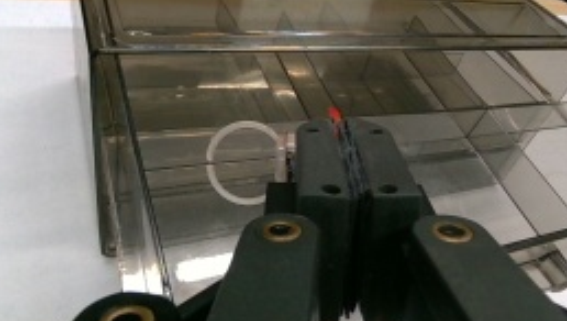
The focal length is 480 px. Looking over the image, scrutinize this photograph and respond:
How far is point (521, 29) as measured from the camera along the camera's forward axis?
248 millimetres

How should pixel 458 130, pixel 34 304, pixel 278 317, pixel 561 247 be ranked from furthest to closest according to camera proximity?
pixel 458 130, pixel 34 304, pixel 561 247, pixel 278 317

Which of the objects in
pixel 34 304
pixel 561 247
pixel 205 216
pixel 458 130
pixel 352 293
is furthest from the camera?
pixel 205 216

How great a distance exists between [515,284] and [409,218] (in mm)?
23

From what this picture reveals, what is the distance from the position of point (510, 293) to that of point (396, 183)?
0.029m

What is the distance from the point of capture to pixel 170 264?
0.693ft

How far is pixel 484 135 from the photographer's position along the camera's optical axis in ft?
0.697

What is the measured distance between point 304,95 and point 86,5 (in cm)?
8.8

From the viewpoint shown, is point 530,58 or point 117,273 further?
point 530,58

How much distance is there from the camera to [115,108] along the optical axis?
0.142 metres

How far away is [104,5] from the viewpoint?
157 mm

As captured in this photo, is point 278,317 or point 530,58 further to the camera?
point 530,58

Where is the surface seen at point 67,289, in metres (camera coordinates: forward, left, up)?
(0.194, 0.086, -0.051)

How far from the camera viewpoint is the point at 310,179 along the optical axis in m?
0.088

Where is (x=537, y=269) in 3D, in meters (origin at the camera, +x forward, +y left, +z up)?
(0.149, -0.082, -0.035)

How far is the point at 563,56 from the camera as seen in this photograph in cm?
23.0

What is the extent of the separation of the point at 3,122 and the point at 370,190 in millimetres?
233

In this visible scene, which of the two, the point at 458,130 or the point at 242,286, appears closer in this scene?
the point at 242,286

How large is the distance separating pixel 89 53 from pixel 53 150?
12.4 cm

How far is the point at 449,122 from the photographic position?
20.6 cm

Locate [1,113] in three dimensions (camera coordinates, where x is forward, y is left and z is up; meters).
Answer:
(0.257, 0.148, 0.025)

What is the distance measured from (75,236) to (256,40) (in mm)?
122

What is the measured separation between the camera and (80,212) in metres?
0.222
